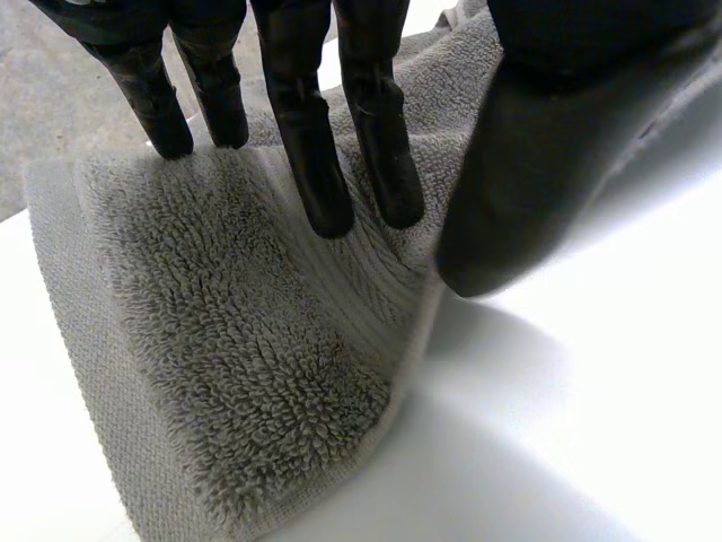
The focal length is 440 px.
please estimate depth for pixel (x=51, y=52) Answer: about 50.1 centimetres
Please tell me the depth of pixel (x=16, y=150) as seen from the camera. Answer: about 50.6 centimetres
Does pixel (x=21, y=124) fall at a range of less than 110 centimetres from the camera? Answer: yes
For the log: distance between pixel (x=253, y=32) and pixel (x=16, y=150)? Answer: about 33.8 centimetres
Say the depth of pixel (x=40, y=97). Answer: about 50.6 centimetres
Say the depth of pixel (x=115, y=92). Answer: about 54.9 centimetres
